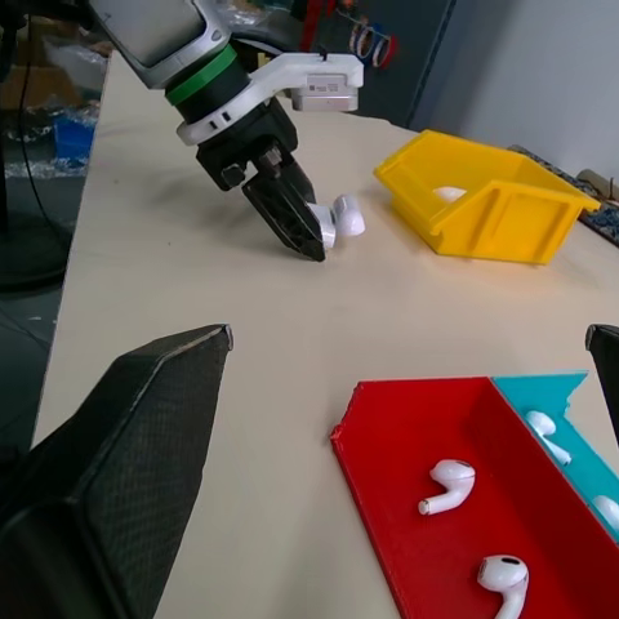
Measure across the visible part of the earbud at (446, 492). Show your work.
True size ≈ 2.4 cm
Edge pixels: (440, 511), (457, 461)
Size in the image = √((457 - 440)² + (511 - 461)²) = 53 px
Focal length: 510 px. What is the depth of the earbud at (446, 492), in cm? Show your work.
Distance = focal length · true size / size in the image = 510 · 2.4 / 53 = 23.1 cm
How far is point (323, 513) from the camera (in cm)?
20.1
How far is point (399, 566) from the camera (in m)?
0.19
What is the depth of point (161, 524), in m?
0.07
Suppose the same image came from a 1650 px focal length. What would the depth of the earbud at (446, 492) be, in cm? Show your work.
Distance = focal length · true size / size in the image = 1650 · 2.4 / 53 = 74.7 cm
